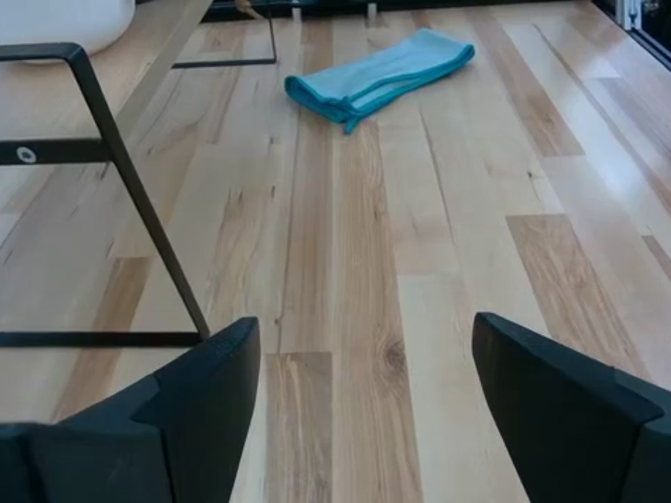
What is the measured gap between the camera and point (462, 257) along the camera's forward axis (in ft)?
1.068

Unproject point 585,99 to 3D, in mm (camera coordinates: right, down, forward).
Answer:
(256, -156, 471)

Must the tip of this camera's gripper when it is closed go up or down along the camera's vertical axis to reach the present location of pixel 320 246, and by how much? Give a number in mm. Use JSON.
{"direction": "up", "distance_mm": 24}

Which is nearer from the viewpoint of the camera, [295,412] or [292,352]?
[295,412]

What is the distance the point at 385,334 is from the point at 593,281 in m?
0.147

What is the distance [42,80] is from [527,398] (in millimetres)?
245

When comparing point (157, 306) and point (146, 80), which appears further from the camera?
point (157, 306)

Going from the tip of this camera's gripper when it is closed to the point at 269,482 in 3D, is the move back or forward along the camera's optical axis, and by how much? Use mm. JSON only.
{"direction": "forward", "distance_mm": 114}

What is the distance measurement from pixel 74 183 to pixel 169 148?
0.092 m

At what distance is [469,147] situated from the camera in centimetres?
41.9

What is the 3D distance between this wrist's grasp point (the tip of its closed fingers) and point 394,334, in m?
0.178

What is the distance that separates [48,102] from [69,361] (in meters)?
0.162

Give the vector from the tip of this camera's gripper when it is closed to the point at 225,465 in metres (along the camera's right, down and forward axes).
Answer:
(-0.027, 0.019, -0.028)

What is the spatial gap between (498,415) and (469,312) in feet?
0.672

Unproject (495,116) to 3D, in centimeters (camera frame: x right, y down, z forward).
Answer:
(15.9, -13.4, 45.4)

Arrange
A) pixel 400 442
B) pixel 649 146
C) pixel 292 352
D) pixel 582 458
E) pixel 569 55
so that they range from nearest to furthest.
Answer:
1. pixel 582 458
2. pixel 400 442
3. pixel 292 352
4. pixel 649 146
5. pixel 569 55

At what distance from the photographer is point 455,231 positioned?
0.344 m

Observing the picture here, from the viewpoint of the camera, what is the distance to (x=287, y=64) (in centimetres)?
55.7

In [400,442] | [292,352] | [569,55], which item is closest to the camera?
[400,442]

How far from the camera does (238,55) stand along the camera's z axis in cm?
58.3

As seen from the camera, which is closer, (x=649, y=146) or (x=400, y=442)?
(x=400, y=442)

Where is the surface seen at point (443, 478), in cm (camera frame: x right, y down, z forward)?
(5.3, 11.2, 22.3)

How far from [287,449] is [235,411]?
16.6 centimetres

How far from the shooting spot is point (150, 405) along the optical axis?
0.063 metres

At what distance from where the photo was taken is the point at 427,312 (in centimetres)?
29.3

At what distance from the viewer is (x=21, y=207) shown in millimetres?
384

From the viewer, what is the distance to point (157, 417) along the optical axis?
0.060m
